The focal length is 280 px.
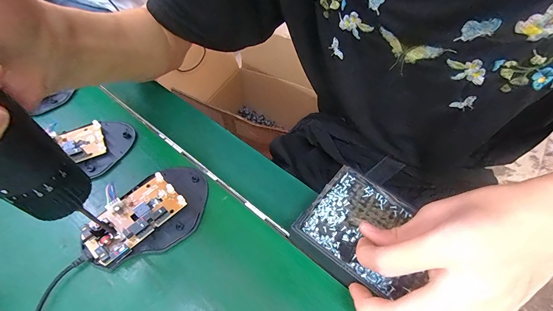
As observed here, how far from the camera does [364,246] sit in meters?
0.200

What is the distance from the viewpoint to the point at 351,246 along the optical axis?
230 millimetres

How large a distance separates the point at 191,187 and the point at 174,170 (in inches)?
1.13

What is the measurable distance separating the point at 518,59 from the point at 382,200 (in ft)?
0.491

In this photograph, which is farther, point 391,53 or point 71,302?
point 391,53

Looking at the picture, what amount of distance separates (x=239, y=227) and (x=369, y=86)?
202 millimetres

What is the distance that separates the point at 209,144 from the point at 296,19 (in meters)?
0.167

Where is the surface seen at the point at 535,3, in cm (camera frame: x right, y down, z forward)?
(16.4, -9.6, 17.5)

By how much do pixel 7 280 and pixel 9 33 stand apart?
8.35 inches

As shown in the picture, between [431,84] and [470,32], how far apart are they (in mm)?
60

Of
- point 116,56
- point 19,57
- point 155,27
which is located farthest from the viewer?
point 155,27

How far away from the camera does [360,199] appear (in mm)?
262

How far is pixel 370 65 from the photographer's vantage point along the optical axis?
28.6 centimetres

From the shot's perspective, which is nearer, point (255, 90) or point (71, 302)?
point (71, 302)

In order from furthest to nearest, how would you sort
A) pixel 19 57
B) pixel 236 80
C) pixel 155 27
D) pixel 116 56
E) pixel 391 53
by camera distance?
1. pixel 236 80
2. pixel 155 27
3. pixel 391 53
4. pixel 116 56
5. pixel 19 57

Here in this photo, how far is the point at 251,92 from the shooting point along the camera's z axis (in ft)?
4.012

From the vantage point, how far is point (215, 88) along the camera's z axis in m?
1.022

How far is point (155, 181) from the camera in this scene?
264 millimetres

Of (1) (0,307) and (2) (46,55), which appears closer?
(2) (46,55)

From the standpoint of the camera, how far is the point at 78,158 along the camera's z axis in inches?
10.81

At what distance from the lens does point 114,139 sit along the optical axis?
0.981 ft

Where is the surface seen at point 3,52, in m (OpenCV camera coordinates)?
(-0.117, -0.044, 0.118)

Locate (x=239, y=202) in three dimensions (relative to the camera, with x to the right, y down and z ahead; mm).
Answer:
(-36, 45, 267)
